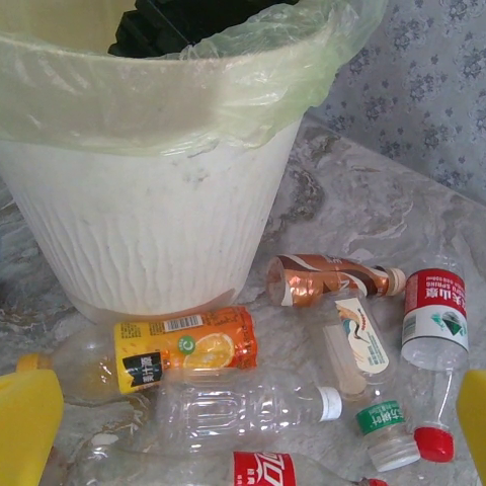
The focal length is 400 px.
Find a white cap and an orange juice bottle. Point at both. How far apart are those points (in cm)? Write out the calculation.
White cap: at (332, 402), depth ≈ 35.7 cm
Orange juice bottle: at (102, 363), depth ≈ 32.8 cm
Gap in the image plane ≈ 20.1 cm
Depth gap = 35.7 - 32.8 = 2.9 cm
Straight-line distance = sqrt(gap in the image plane^2 + depth gap^2) = sqrt(20.1^2 + 2.9^2) = 20.3 cm
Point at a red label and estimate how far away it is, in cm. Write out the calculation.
Position in the image: (255, 468)
Edge pixels: (234, 469), (294, 469)
Span in pixels = 294 - 234 = 60 px
Real span ≈ 4.5 cm
Depth = focal length * real span / span in pixels = 400 * 4.5 / 60 = 30.0 cm
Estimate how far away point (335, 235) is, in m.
0.54
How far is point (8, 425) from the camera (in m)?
0.08
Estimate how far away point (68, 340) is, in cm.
33.9
